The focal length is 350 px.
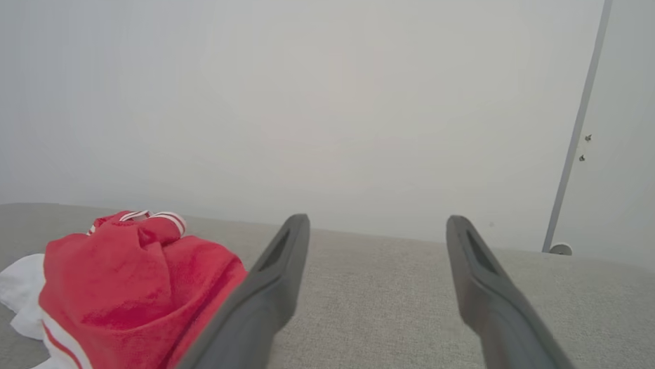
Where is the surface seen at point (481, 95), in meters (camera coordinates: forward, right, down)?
(0.511, 0.241, -0.138)

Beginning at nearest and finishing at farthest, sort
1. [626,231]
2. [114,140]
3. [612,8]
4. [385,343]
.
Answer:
[385,343] < [612,8] < [626,231] < [114,140]

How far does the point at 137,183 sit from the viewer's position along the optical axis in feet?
2.39

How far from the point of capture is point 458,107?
52.6 centimetres

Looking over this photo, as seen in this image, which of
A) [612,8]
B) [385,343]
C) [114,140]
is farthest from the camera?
[114,140]

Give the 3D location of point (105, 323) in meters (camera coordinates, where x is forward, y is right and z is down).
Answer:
(0.236, -0.137, 0.086)

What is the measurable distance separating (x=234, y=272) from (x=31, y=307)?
0.580 ft

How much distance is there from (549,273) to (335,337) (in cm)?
26.5

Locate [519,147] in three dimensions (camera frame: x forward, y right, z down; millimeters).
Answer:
(528, 311, -60)

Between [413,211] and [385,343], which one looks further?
[413,211]

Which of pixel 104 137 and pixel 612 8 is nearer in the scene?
pixel 612 8

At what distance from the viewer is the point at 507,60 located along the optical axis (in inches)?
18.98

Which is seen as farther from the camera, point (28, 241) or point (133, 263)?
point (28, 241)

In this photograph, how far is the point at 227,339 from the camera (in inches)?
2.89

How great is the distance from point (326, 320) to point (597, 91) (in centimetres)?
52.7

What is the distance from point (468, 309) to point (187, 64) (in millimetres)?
635

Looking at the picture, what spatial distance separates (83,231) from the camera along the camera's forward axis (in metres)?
0.50

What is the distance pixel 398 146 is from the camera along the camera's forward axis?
57.5cm

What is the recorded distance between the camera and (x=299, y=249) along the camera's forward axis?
99mm

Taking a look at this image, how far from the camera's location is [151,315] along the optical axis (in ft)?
0.80

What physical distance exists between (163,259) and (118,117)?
1.706 feet

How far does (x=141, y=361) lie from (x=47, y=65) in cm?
67.7

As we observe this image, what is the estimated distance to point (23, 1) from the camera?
0.63m
